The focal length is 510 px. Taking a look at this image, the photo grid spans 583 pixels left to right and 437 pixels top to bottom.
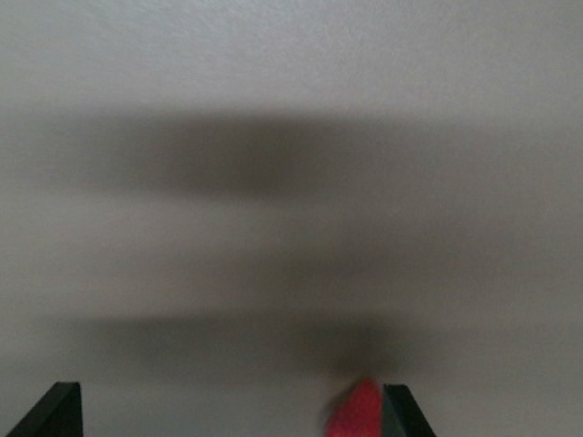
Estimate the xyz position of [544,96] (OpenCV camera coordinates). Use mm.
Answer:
(92, -45, 189)

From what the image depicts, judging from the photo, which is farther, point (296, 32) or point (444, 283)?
point (444, 283)

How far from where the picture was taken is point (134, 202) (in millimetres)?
188

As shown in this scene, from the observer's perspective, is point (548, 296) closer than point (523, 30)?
No

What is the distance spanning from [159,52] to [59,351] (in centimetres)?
12.6

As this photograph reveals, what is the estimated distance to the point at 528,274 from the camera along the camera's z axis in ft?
0.688

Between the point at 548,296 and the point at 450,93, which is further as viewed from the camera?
the point at 548,296

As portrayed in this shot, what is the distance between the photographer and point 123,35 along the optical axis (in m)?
0.170

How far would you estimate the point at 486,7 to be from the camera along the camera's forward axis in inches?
6.99

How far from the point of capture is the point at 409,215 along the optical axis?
198mm

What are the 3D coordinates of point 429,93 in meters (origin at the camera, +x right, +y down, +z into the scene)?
(0.050, -0.045, 0.185)

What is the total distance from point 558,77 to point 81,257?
0.190 metres

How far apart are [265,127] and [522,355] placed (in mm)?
146

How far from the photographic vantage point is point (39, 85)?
0.566 feet

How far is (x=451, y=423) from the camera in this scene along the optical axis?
0.229m

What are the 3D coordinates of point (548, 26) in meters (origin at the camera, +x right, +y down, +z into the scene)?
(0.091, -0.068, 0.181)

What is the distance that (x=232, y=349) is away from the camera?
8.23 inches

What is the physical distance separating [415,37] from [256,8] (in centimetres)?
5.7

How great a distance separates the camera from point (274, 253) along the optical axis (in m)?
0.198

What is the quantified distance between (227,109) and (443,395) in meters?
0.152

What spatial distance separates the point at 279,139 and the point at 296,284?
5.8cm
